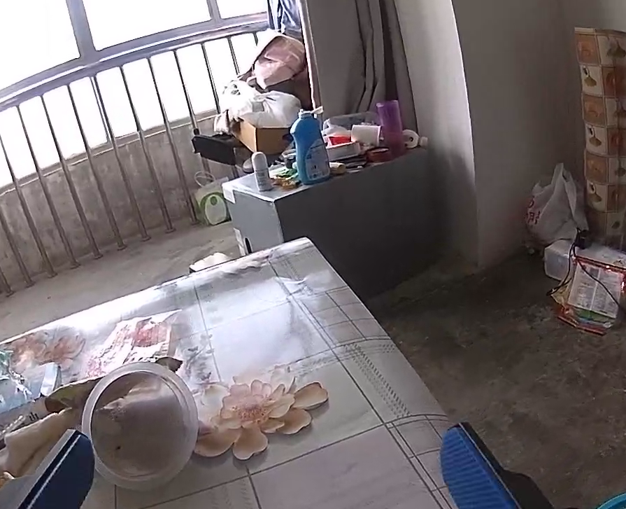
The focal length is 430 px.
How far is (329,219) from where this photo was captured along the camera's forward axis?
3.826ft

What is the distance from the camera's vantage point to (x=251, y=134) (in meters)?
1.70

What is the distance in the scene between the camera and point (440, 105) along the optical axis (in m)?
1.32

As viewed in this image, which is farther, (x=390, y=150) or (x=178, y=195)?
(x=178, y=195)

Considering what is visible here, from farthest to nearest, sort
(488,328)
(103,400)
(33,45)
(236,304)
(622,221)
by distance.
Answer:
(33,45), (622,221), (488,328), (236,304), (103,400)

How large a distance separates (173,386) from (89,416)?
68mm

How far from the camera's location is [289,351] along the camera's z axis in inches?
14.74

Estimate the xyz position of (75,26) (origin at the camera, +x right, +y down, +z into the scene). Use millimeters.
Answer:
(-1292, -1372, 1949)

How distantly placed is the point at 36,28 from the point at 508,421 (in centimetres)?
277.6

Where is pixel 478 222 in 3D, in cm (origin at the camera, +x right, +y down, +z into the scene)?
(54.5, -11.7, 135.0)

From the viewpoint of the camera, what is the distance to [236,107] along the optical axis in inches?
63.60

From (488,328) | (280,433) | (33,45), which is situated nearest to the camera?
(280,433)

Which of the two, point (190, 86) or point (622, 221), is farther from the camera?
point (190, 86)

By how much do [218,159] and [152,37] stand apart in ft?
3.18

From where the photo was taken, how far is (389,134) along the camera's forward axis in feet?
4.17

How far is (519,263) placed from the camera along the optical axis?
1.38 meters

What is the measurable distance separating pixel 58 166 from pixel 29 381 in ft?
6.91

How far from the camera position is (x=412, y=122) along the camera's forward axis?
148.5 cm

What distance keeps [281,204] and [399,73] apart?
737mm

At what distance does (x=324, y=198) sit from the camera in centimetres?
113.9

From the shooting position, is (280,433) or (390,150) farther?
(390,150)

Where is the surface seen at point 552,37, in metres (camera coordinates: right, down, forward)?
(0.884, -0.813, 1.249)

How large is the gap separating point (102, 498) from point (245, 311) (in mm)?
248
